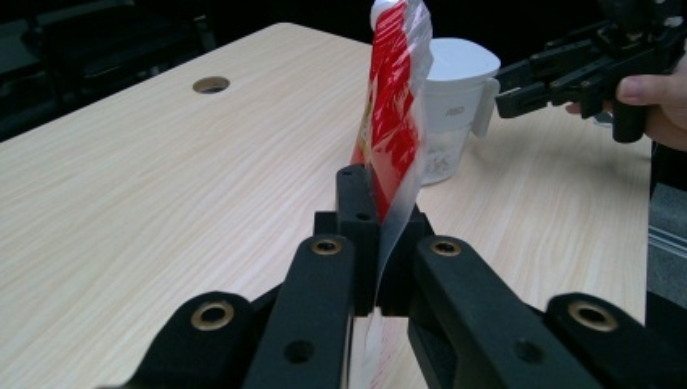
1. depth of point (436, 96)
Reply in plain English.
Relative to the camera, point (436, 96) sits at a depth of 0.277 meters.
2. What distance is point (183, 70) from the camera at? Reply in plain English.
The camera sees point (183, 70) at a depth of 0.509 meters.
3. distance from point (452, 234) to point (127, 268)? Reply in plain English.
Taking depth into account, point (452, 234) and point (127, 268) are 0.268 meters apart.
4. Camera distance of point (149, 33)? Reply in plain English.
The camera is separated from point (149, 33) by 1.088 meters.
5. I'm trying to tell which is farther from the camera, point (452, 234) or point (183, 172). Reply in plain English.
Of point (452, 234) and point (183, 172), the camera is farther from point (183, 172).
